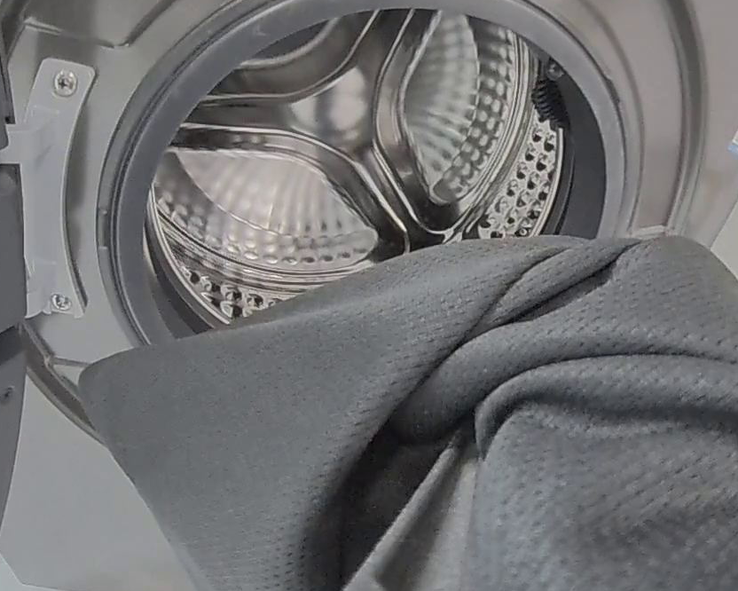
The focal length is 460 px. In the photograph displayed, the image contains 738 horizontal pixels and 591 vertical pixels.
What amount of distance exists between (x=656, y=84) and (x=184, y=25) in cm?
27.1

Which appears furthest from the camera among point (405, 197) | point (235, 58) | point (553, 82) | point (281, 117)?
point (405, 197)

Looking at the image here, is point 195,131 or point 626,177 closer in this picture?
point 626,177

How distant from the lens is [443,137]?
55.6 centimetres

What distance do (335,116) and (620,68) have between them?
0.335m

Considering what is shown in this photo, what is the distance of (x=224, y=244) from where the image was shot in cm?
55.4

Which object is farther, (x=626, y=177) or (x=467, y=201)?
(x=467, y=201)

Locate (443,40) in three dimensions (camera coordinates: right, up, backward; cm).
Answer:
(7.4, 29.4, -47.8)

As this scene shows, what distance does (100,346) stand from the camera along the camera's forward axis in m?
0.267

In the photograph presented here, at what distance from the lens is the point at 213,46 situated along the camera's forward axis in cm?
17.6

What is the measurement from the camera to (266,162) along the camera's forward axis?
1.712 feet

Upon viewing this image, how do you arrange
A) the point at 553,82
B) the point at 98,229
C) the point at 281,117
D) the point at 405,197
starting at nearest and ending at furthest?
1. the point at 98,229
2. the point at 553,82
3. the point at 281,117
4. the point at 405,197

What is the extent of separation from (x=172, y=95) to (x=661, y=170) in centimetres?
31.2

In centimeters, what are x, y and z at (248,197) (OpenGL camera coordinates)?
(-14.3, 10.9, -54.4)

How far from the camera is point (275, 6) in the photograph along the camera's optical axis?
16.9cm

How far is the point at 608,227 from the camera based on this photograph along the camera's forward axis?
11.60 inches

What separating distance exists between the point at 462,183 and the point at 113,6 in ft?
1.669

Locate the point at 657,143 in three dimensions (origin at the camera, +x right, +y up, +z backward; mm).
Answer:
(198, 101, -264)

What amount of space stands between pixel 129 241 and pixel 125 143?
0.166 ft

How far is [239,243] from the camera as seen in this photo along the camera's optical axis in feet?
1.834

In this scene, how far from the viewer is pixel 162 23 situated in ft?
0.559

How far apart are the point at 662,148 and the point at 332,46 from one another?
0.341 meters
